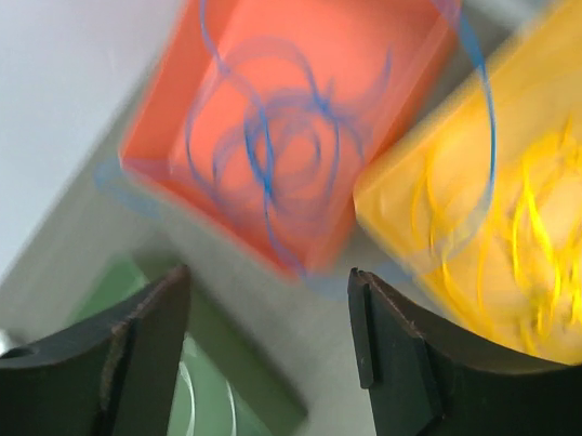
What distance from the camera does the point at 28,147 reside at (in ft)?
1.23

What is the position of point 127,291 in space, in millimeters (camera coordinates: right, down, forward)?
(-152, 68, 385)

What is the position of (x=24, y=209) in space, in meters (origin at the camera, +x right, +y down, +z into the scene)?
(-0.272, -0.009, 0.422)

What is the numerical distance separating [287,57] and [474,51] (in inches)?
5.48

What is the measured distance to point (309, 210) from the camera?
33.3 cm

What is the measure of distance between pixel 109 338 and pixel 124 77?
36.6cm

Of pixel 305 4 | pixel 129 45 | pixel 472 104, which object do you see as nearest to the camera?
pixel 472 104

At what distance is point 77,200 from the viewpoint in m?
0.43

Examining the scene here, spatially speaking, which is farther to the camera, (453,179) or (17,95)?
(17,95)

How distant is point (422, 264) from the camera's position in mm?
293

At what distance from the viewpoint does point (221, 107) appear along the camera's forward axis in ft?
1.20

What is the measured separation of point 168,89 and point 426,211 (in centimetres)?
22.2

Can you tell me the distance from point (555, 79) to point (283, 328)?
0.26 metres

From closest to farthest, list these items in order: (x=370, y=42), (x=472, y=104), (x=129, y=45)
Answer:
(x=472, y=104) < (x=370, y=42) < (x=129, y=45)

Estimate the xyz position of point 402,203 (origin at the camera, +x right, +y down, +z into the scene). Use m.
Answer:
(0.080, -0.010, 0.306)

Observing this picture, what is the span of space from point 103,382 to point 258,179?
283 mm

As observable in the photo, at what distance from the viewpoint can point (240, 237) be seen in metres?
0.31

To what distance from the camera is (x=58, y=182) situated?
1.405ft

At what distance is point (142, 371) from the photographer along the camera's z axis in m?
0.10

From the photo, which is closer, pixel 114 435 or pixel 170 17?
pixel 114 435

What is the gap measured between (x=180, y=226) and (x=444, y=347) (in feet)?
1.07

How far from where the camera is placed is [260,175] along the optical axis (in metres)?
0.35

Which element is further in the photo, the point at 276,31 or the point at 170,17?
the point at 170,17
